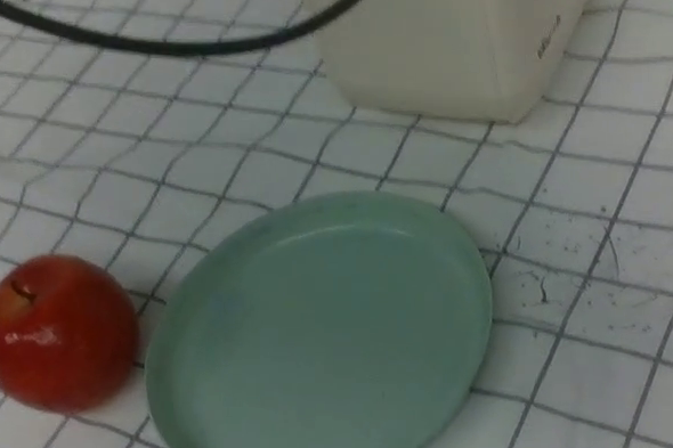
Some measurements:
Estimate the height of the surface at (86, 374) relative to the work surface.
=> Measured up from the work surface, the surface at (86, 374) is at 1.3 inches.
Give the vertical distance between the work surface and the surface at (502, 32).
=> Relative to the work surface, the height of the surface at (502, 32) is 3.2 inches.
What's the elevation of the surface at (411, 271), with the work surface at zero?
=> Measured up from the work surface, the surface at (411, 271) is at 0.0 inches.
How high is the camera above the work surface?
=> The camera is 16.3 inches above the work surface.
